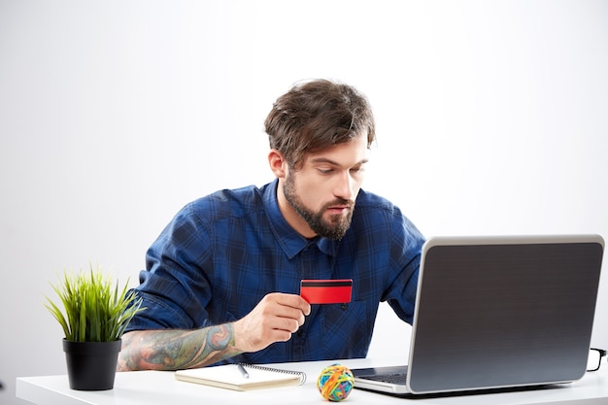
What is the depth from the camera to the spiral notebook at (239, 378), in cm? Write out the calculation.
Opposite edges: (174, 373), (303, 383)
Real size across the line of sight ~ 19.9 cm
Size in the image = sqrt((303 - 174)**2 + (383 - 373)**2) = 129 px
Focal length ~ 1520 px
Distance from the camera = focal length * real size / size in the image = 1520 * 19.9 / 129 = 234.5 cm
